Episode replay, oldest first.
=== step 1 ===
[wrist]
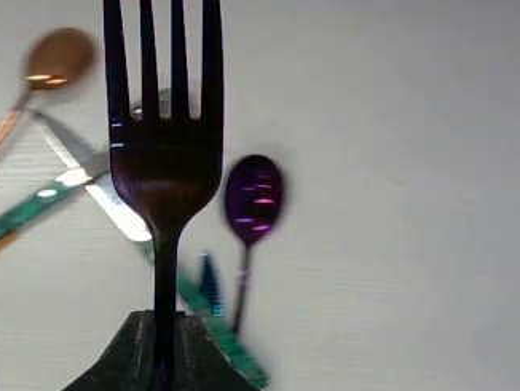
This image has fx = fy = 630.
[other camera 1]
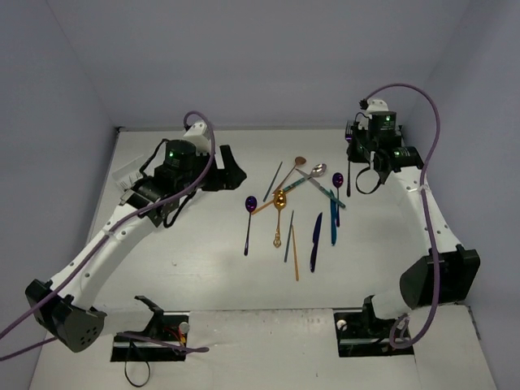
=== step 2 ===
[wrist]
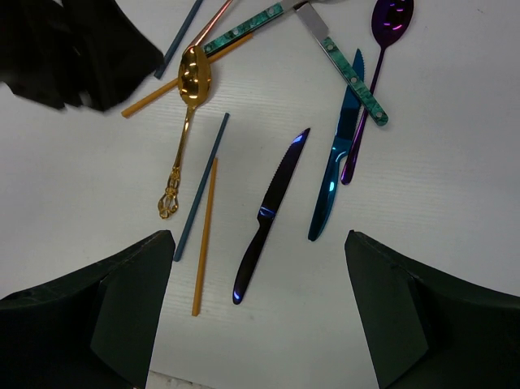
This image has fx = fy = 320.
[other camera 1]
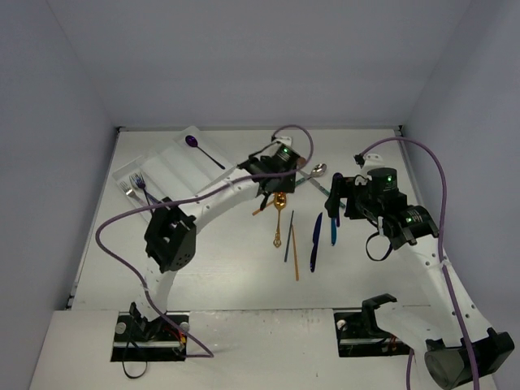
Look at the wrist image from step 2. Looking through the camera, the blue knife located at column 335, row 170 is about 34.6 cm away.
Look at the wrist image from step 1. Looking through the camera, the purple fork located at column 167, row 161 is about 13.0 cm away.
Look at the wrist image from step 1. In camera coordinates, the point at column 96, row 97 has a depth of 40.6 cm.
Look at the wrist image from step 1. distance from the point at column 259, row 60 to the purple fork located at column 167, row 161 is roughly 29.8 cm
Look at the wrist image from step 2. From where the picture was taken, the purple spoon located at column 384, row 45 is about 33.9 cm away.
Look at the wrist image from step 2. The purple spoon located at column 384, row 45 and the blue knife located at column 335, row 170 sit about 14.3 cm from each other.
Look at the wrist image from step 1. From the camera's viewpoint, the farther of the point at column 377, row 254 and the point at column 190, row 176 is the point at column 377, row 254.
